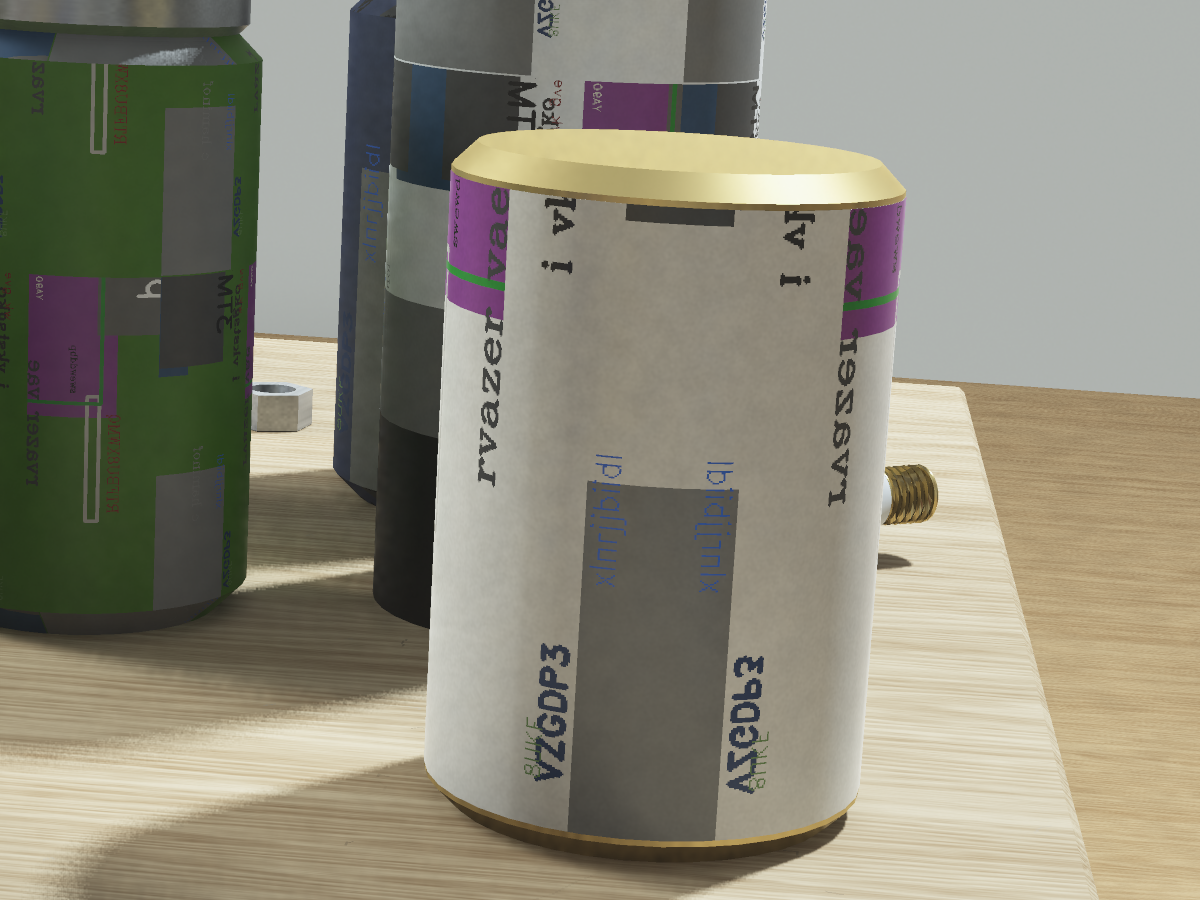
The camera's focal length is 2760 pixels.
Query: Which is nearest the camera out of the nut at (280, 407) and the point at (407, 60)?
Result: The point at (407, 60).
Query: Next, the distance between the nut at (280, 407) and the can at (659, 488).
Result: 13.5 inches.
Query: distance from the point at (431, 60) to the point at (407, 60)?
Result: 0.4 inches.
